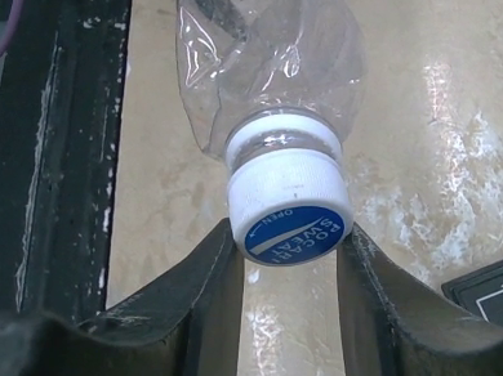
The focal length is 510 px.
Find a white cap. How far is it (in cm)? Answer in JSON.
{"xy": [290, 210], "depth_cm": 11.4}
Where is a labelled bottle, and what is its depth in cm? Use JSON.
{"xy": [270, 45], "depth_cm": 14.4}
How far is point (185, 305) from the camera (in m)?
0.085
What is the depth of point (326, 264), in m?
0.335
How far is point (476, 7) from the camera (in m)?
0.375
